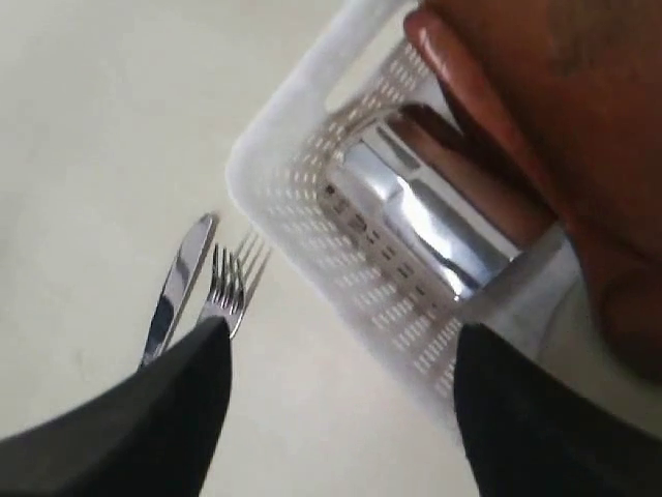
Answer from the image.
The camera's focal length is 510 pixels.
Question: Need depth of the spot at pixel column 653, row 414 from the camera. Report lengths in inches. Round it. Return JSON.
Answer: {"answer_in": 8}

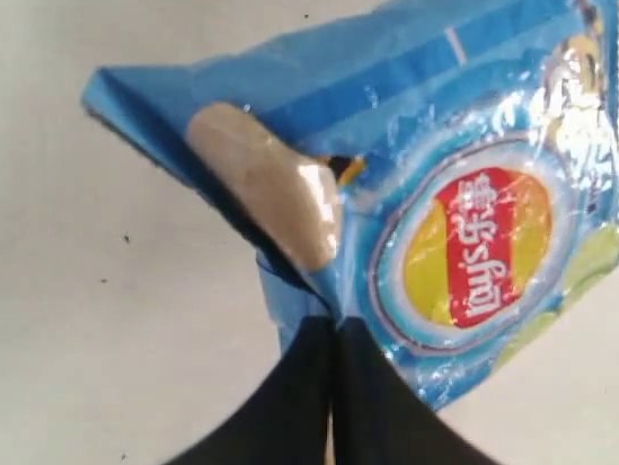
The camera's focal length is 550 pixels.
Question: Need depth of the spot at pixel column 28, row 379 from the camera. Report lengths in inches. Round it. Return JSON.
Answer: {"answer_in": 7}

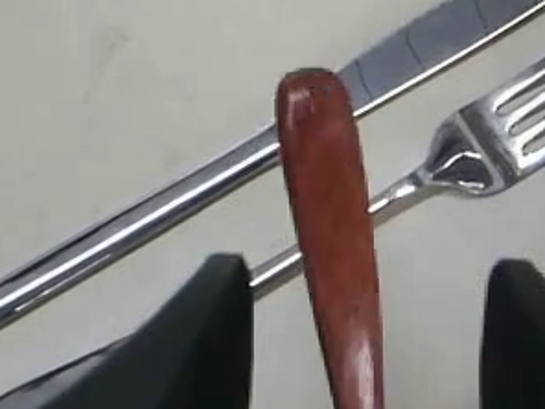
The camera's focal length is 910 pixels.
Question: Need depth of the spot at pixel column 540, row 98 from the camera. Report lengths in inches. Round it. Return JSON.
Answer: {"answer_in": 10}

